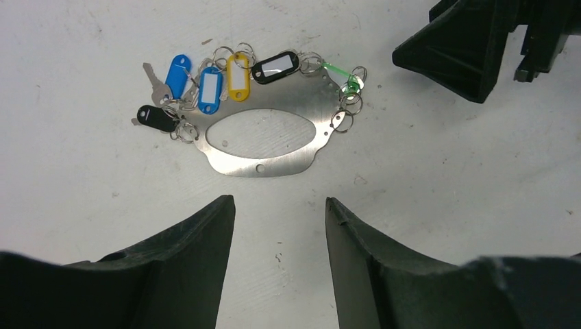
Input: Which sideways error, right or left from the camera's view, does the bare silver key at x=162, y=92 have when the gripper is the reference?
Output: left
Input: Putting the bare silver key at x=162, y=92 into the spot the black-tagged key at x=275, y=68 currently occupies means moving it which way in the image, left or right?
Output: right
